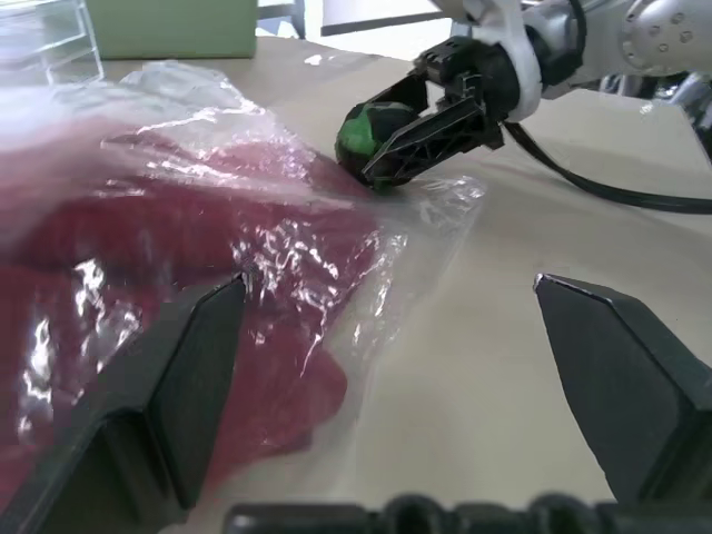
(1) At what distance from the camera does the cap seen at [135, 256] appear? I need it in centimeters. Roughly is fine. Don't use digits.
Solution: fourteen centimetres
(2) Distance from camera: which is greater, the point at [414, 317] or the point at [574, 371]?
Solution: the point at [414, 317]
(3) If I'm looking through this camera, how far away is the point at [493, 66]? I need it in centimeters. Roughly is fine. Don't use digits.
Solution: twenty-four centimetres
(4) Tell me whether the point at [619, 426] is closer to the camera than the point at [288, 107].
Solution: yes
(5) Estimate the true distance between the point at [288, 107] and the cap seen at [135, 256]. I need it in centimeters. Roughly is fine. Don't use digits.
Solution: twenty-nine centimetres
(6) Camera-to-point at [324, 402] range? I need it in centimeters. Roughly is fine. Don't use digits.
Solution: fifteen centimetres
